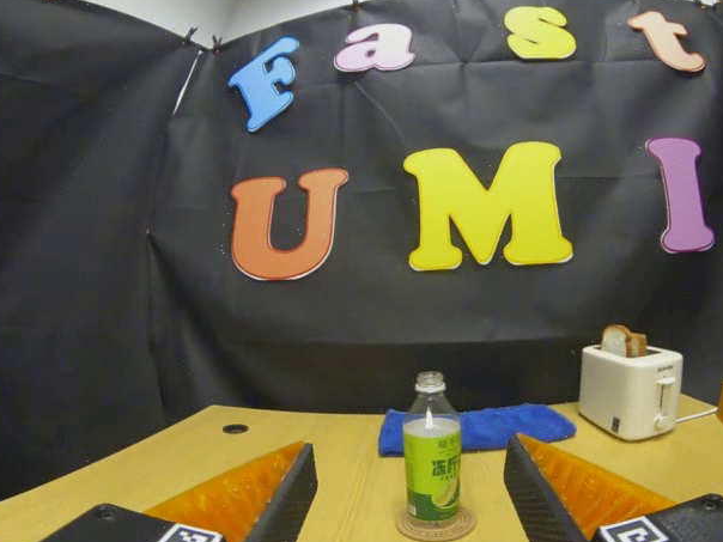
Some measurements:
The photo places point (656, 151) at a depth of 25.6 inches.
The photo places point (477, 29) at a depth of 32.1 inches.
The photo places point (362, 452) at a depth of 22.1 inches.
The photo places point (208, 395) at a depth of 34.1 inches.
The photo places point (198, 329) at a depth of 34.8 inches.
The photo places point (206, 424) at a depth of 27.1 inches.
